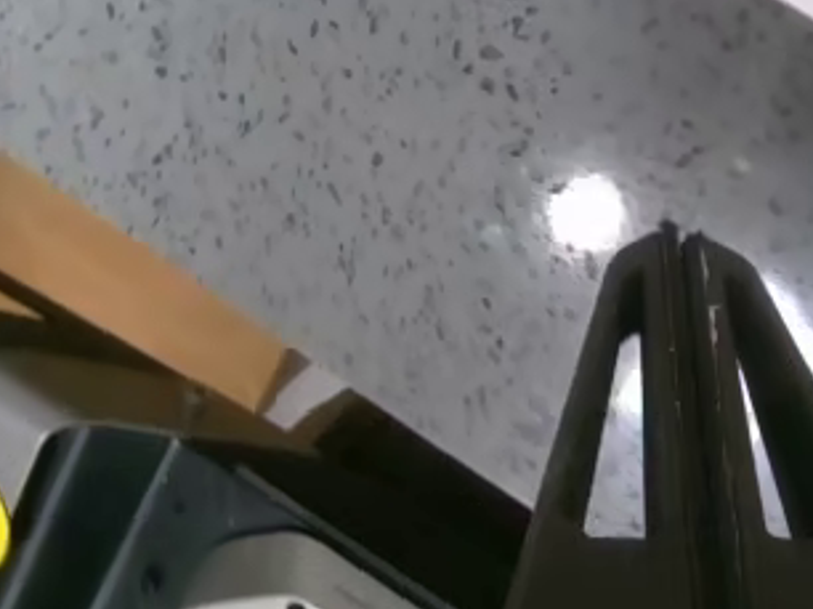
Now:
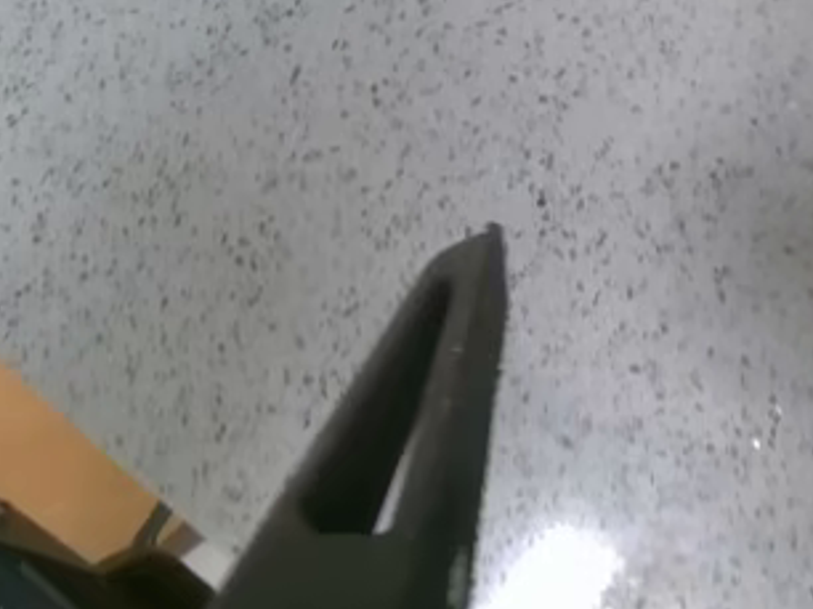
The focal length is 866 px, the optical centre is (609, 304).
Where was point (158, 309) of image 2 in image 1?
[369, 174]
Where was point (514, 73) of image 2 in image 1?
out of view
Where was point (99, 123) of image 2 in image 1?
out of view
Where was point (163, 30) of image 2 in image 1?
out of view
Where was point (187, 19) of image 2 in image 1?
out of view
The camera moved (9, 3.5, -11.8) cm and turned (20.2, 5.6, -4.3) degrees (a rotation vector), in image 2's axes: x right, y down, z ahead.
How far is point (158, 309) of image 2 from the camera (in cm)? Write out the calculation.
Same point in image 1: (369, 174)
Lens distortion: small
Corrected for the turn = (369, 174) rotated by (-20.2, -5.6, 4.3) degrees = (272, 462)
Shift in y = 462 − 309 = 153 px
Pixels from centre = 462 − 304 = 158 px
Depth = (focal length × move down − pixels from centre × move ahead) / shift = (866 × 3.5 − 158 × (-11.8)) / 153 = (3031 − (-1864.4)) / 153 = 4895.4 / 153 = 32.0 cm
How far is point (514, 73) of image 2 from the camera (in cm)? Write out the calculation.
Same point in image 1: out of view, so can't triangulate
Depth ≈ 30.8 cm
